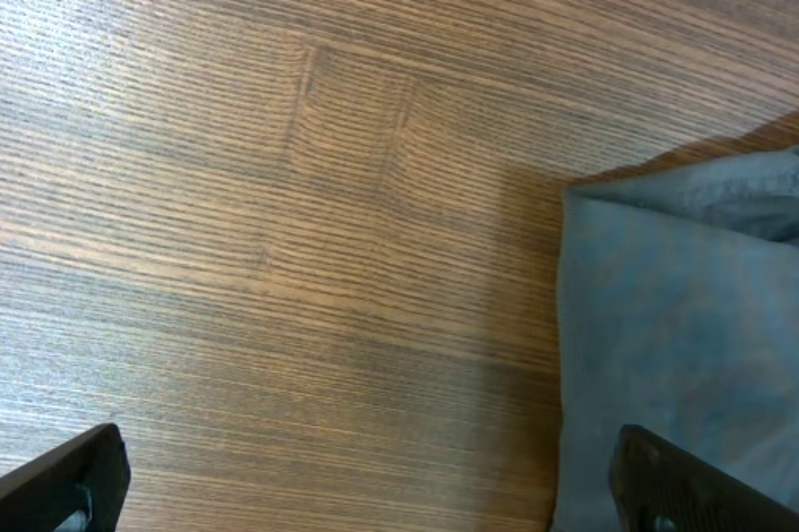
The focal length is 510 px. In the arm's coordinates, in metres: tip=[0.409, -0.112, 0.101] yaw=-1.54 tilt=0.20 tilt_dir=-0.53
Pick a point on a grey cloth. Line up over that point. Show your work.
Grey cloth: pixel (717, 277)
Where the gripper would land: (341, 275)
Gap right in the image ≈ 0.162 m
Gap up in the image ≈ -0.004 m
Image right, in the arm's axes = (cos(yaw), sin(yaw)) = (cos(-1.54), sin(-1.54)) = (0.031, -1.000)
Image up, in the arm's axes = (-sin(yaw), cos(yaw)) = (1.000, 0.031)
Move = gap right · image right + gap up · image up = 0.162 · (0.031, -1.000) + (-0.004) · (1.000, 0.031) = (0.001, -0.162) m
Target = tip + move = (0.409, -0.112) + (0.001, -0.162) = (0.410, -0.274) m
Length of the move = √(0.001² + (-0.162)²) = 0.162 m
Lined up before moving (within 0.02 m)? 0.162 ≥ 0.02, so no
